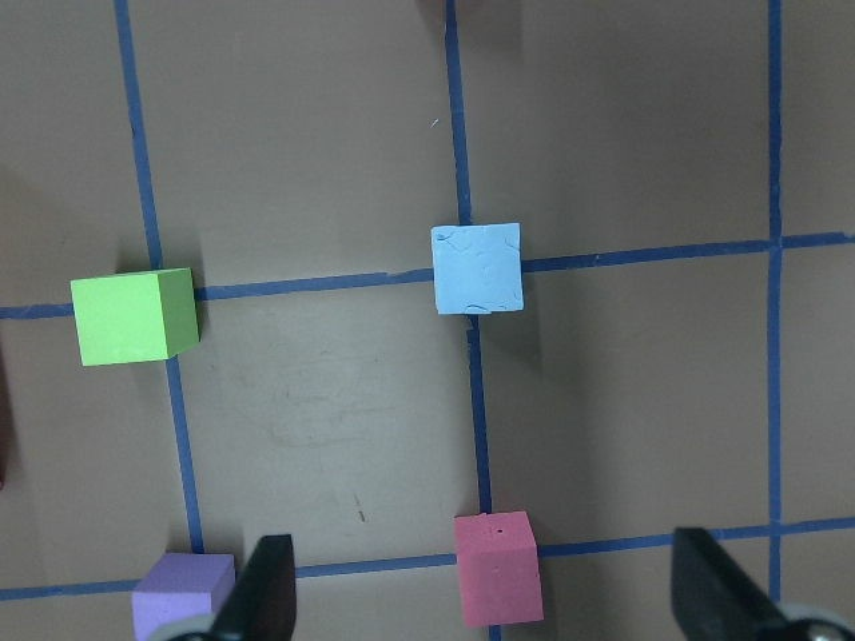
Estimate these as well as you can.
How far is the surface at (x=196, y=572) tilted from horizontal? 85 degrees
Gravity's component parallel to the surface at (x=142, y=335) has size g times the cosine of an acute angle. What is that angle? 89 degrees
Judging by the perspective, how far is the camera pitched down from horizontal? 82 degrees
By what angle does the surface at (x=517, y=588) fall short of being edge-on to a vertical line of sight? 89 degrees
